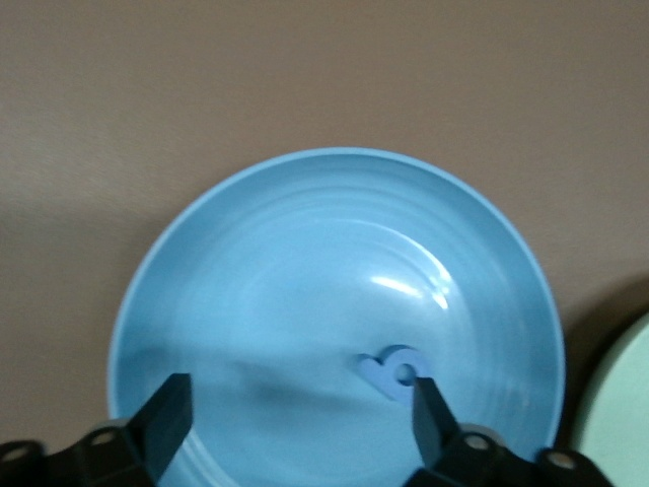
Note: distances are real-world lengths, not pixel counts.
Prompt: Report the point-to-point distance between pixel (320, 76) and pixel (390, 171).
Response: 6.3 centimetres

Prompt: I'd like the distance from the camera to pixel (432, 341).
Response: 19.4 centimetres

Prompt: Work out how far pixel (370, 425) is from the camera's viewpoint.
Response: 19.1 centimetres

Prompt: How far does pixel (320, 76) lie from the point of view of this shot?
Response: 19.5 centimetres

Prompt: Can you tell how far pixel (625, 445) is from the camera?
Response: 20.7 centimetres

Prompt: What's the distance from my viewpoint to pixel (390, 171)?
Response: 17.7 centimetres

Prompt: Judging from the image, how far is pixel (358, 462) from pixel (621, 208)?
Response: 19.3 centimetres

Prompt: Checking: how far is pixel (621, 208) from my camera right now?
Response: 21.3 centimetres

